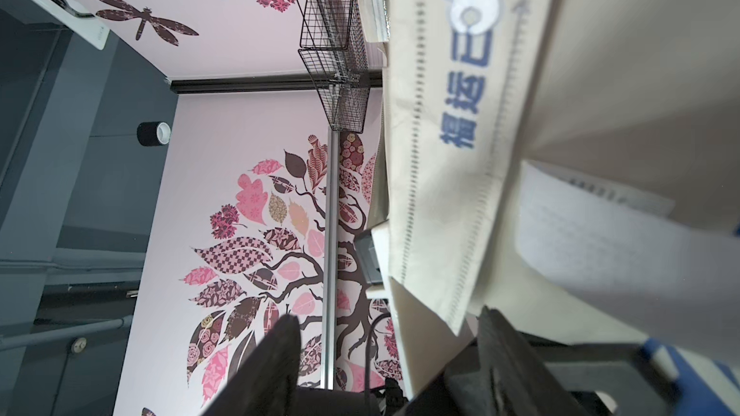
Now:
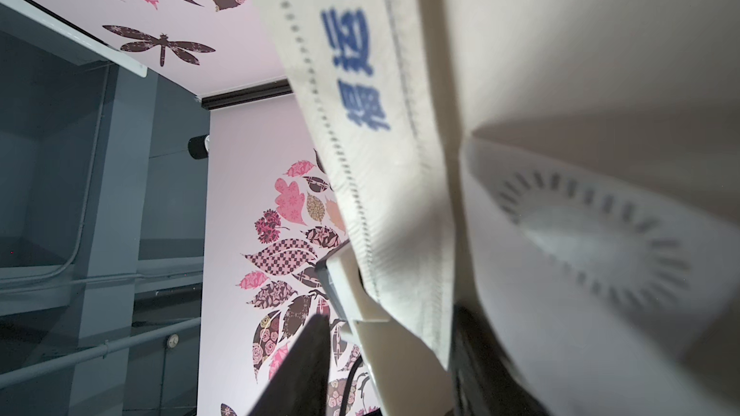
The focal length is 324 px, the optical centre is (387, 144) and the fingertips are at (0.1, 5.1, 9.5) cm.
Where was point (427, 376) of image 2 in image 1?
[441, 343]
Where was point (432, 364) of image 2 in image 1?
[446, 332]
